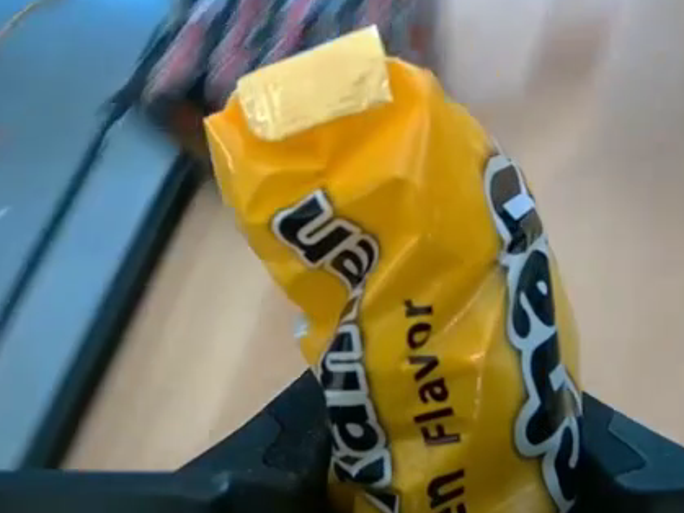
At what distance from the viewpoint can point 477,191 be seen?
0.06 metres

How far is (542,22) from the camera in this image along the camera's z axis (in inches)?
16.31

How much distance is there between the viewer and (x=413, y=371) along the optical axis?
0.06 metres

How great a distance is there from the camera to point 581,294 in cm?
31.0

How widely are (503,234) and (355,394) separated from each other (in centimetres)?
2.6

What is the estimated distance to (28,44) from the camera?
86.53 inches

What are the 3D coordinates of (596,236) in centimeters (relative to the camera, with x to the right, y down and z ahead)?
(16.0, -1.3, 32.3)

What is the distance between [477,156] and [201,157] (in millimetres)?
335

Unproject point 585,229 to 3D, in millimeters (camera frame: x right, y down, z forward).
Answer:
(155, -17, 328)

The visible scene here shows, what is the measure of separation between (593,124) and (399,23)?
154mm

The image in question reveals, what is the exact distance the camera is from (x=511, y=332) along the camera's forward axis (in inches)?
2.41

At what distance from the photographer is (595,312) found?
30.3 cm

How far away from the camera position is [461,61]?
422mm

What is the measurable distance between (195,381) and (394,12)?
27.0cm

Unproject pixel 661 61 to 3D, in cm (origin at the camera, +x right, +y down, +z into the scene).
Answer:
(22.7, -13.9, 36.5)

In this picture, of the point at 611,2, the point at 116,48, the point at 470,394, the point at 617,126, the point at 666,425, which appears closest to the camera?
the point at 470,394

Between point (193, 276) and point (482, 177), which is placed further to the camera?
point (193, 276)

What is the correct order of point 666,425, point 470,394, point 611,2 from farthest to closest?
point 611,2, point 666,425, point 470,394

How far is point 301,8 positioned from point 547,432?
0.34 metres

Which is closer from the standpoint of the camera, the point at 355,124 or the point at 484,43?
the point at 355,124

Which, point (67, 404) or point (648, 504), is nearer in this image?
point (648, 504)

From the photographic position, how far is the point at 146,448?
13.87 inches

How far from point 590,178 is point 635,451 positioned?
1.045 ft
